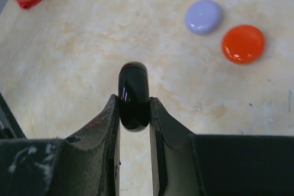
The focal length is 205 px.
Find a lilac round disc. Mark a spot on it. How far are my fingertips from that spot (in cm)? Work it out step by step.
Where the fingertips would meet: pixel (139, 100), depth ≈ 14.9 cm
Lilac round disc: pixel (204, 16), depth ≈ 27.1 cm
Ahead = object depth - fingertip depth = 27.1 - 14.9 = 12.2 cm
Right of the fingertips ≈ 8.3 cm
Down from the fingertips ≈ -9.5 cm
Straight-line distance = sqrt(ahead^2 + right^2 + down^2) = sqrt(12.2^2 + 8.3^2 + (-9.5)^2) = 17.5 cm
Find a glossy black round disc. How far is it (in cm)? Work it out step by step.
Location: (133, 91)
Edge pixels: (131, 62), (136, 129)
Apparent size = sqrt((136 - 131)^2 + (129 - 62)^2) = 67 px
Physical size ≈ 4.4 cm
Distance from the camera = focal length * physical size / apparent size = 205 * 4.4 / 67 = 13.5 cm
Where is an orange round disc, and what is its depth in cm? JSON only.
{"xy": [243, 43], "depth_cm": 24.0}
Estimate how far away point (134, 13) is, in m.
0.357
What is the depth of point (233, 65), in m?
0.259
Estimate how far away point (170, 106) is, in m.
0.288
